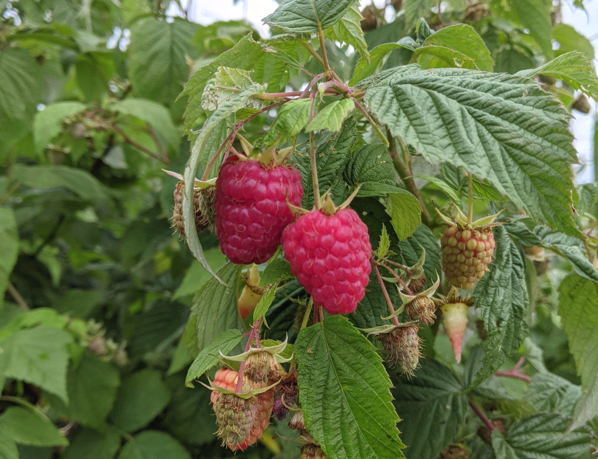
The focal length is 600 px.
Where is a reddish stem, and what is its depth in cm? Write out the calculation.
Location: (385, 293)
Edges: (372, 257), (397, 325)
Size in pixels = sqrt((397 - 372)^2 + (325 - 257)^2) = 72 px
True size ≈ 1.8 cm
Distance = focal length * true size / size in pixels = 600 * 1.8 / 72 = 15.0 cm
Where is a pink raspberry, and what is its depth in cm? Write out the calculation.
Location: (253, 207)
Edges: (239, 264), (265, 165)
Size in pixels = sqrt((265 - 239)^2 + (264 - 165)^2) = 102 px
True size ≈ 2.3 cm
Distance = focal length * true size / size in pixels = 600 * 2.3 / 102 = 13.5 cm
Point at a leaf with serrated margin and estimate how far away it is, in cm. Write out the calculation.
Location: (484, 131)
Edges: (376, 75), (571, 183)
Size in pixels = sqrt((571 - 376)^2 + (183 - 75)^2) = 223 px
True size ≈ 5.0 cm
Distance = focal length * true size / size in pixels = 600 * 5.0 / 223 = 13.5 cm
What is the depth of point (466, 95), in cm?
13.9
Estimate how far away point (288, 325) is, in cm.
17.8
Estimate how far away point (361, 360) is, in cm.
13.7
